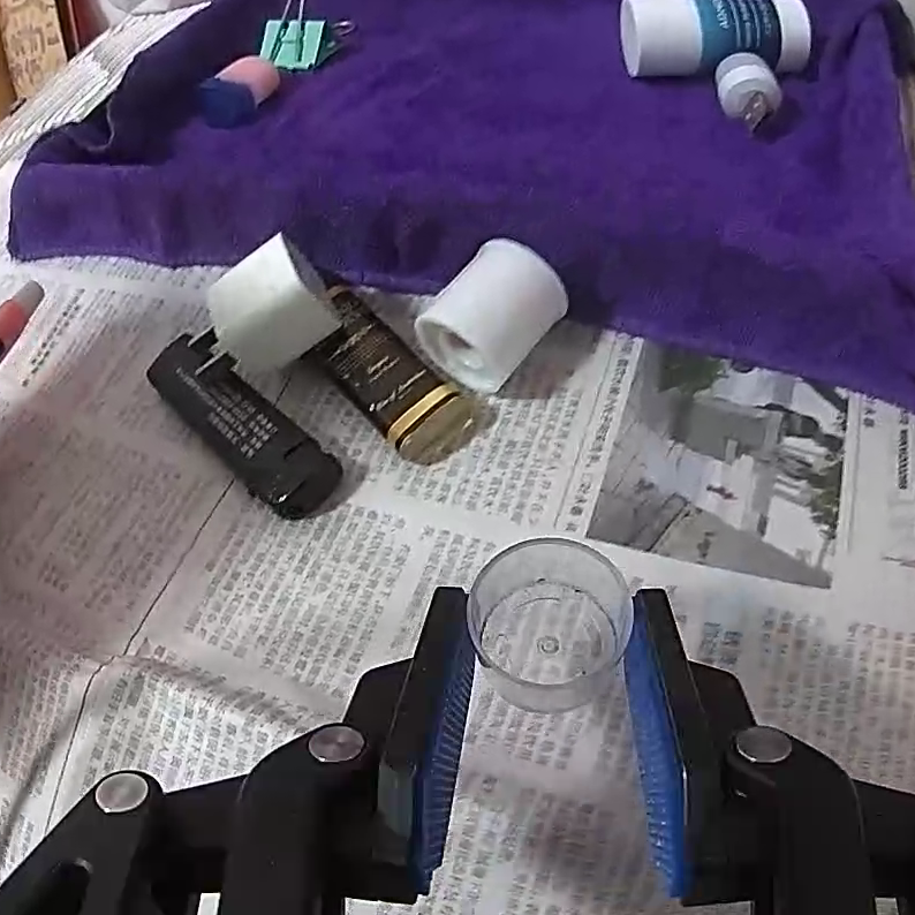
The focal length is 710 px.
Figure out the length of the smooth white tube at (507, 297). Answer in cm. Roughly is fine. 4
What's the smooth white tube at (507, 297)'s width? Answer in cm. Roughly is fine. 3
